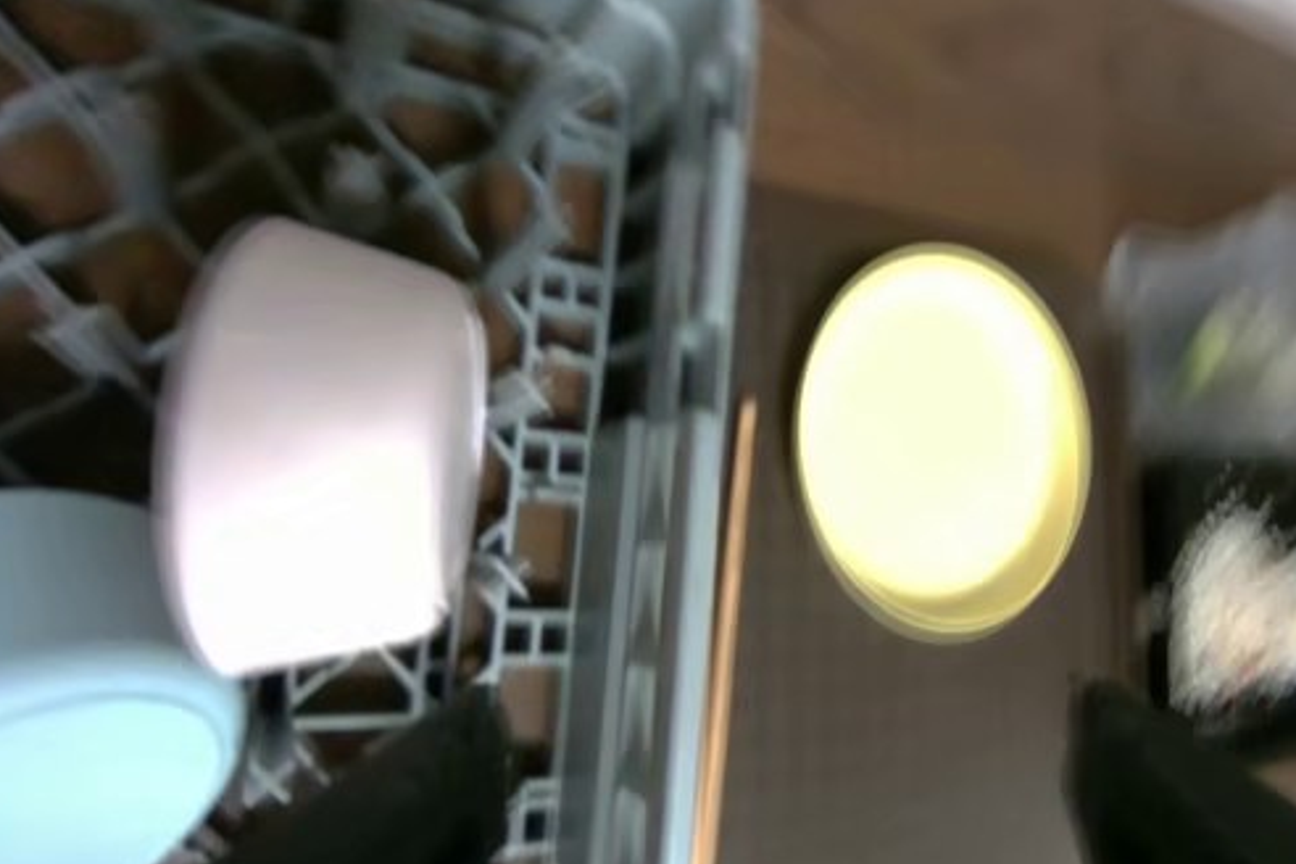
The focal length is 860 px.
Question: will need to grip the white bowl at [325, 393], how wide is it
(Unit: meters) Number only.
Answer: 0.078

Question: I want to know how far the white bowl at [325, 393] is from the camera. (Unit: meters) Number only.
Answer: 0.199

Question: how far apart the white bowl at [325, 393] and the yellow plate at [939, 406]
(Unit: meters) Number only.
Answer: 0.305

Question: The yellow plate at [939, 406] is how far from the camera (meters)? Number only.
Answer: 0.439

